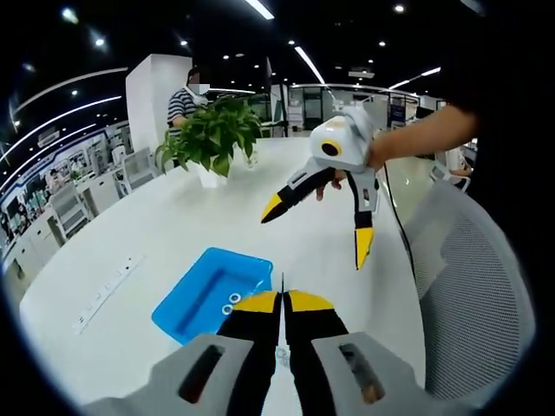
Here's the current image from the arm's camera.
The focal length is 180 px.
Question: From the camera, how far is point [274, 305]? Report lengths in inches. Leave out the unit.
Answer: 3.6

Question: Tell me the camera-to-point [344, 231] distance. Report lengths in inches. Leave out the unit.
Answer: 15.4

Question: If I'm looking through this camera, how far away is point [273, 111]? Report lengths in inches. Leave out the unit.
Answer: 69.7

